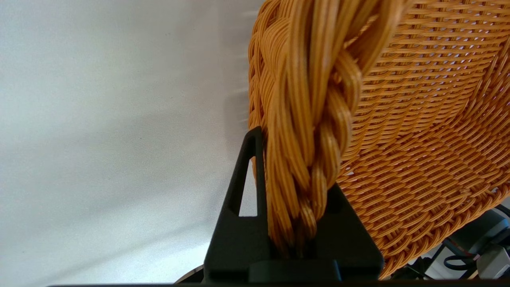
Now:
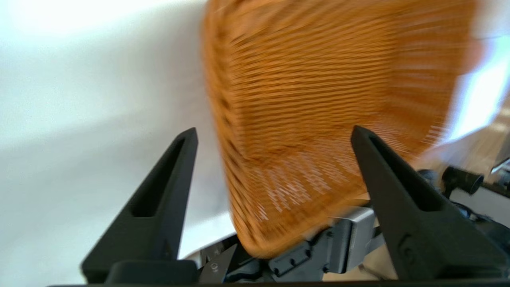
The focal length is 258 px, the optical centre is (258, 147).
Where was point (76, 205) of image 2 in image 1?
[34, 240]
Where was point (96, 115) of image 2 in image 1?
[52, 119]
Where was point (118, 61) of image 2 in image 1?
[86, 27]
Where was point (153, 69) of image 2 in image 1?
[150, 44]
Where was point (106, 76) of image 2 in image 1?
[65, 54]
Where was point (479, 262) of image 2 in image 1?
on the gripper
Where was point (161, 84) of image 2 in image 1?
[162, 69]
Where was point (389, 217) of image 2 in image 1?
on the gripper
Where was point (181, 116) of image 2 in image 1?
[192, 118]
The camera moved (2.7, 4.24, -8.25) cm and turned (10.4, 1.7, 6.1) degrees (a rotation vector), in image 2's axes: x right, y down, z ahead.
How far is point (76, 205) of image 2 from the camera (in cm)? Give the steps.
In image 1: (34, 240)
Lens distortion: small
With the camera's turn undone = (34, 240) rotated by (-10.4, -1.7, -6.1) degrees = (12, 329)
Parallax in y = 329 - 205 = 124 px
Pixels from centre = 329 - 147 = 182 px
Depth = (focal length * move down - pixels from centre * move ahead) / parallax = (258 * 4.24 - 182 * (-8.25)) / 124 = (1093.92 - (-1501.5)) / 124 = 2595.42 / 124 = 20.9 cm
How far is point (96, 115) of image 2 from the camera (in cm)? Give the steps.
In image 1: (52, 119)
Lens distortion: small
With the camera's turn undone = (52, 119) rotated by (-10.4, -1.7, -6.1) degrees = (39, 189)
Parallax in y = 189 - 115 = 74 px
Pixels from centre = 189 - 147 = 42 px
Depth = (focal length * move down - pixels from centre * move ahead) / parallax = (258 * 4.24 - 42 * (-8.25)) / 74 = (1093.92 - (-346.5)) / 74 = 1440.42 / 74 = 19.5 cm
